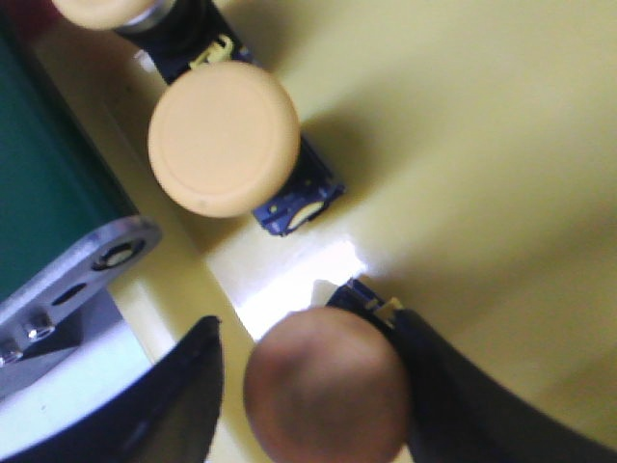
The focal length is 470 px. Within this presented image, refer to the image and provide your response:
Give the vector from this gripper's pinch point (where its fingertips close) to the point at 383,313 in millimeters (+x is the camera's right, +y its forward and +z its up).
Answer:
(21, 31, 3)

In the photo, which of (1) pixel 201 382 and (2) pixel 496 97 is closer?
(1) pixel 201 382

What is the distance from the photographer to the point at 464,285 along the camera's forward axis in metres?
0.17

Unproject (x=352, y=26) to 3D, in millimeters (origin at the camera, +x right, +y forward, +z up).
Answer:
(19, 191, 78)

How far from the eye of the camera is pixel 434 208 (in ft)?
0.58

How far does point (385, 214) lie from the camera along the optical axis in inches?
7.14

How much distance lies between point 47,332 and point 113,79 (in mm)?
114

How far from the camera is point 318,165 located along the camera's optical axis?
150 millimetres

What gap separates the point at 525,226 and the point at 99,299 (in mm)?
175

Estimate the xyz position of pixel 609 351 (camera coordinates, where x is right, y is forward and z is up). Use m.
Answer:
(0.103, 0.162, -0.044)

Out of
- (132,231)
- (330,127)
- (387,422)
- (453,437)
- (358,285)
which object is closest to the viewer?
(453,437)

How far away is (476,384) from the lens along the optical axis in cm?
8.2

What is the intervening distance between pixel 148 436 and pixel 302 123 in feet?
0.47

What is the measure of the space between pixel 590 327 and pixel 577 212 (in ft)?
0.13

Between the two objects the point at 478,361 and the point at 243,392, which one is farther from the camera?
the point at 478,361

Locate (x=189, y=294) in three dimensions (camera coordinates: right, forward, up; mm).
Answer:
(-44, 181, -28)

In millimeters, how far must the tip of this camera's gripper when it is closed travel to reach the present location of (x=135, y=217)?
64

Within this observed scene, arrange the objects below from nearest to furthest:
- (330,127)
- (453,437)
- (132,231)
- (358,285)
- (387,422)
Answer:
1. (453,437)
2. (387,422)
3. (132,231)
4. (358,285)
5. (330,127)

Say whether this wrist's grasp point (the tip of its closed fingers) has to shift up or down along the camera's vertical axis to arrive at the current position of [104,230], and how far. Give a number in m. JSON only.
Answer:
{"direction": "up", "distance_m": 0.029}

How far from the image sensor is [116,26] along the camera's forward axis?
0.431ft

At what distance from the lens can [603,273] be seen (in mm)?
164

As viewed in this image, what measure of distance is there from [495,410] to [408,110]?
0.429 feet

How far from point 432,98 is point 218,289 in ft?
0.37

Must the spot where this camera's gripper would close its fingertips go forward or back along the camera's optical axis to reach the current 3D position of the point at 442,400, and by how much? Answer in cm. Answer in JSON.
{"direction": "back", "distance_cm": 3.4}

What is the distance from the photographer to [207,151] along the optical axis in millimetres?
116

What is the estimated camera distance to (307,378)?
104 millimetres

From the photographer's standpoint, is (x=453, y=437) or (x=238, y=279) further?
(x=238, y=279)
